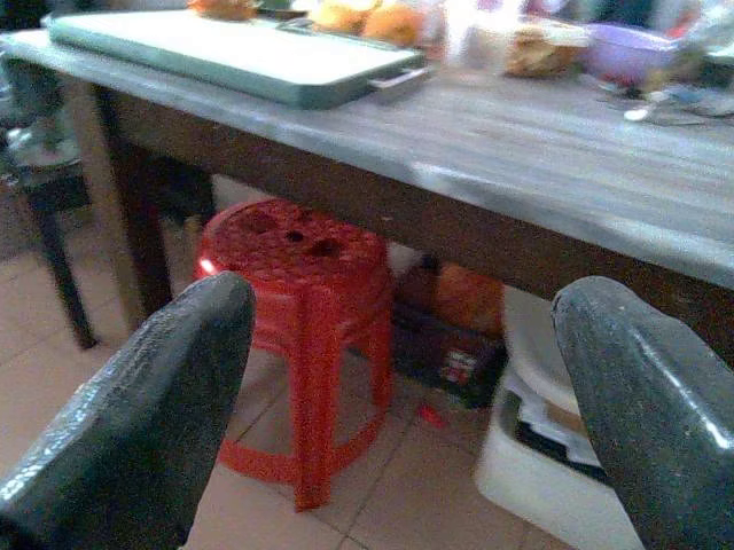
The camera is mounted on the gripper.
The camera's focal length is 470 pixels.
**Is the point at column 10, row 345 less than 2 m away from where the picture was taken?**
yes

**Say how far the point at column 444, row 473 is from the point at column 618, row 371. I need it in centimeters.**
86.1 cm

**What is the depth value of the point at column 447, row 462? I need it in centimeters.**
86.5 cm

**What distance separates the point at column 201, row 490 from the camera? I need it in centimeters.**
7.7 cm

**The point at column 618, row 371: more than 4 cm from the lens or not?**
yes

